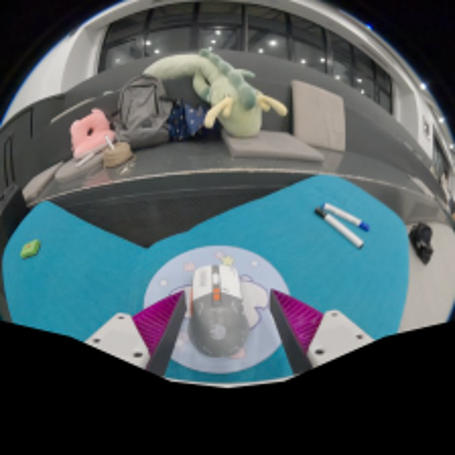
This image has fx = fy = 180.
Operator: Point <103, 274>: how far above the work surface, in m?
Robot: 0.000
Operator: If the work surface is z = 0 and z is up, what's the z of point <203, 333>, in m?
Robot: 0.036
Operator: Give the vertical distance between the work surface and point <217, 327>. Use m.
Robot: 0.045
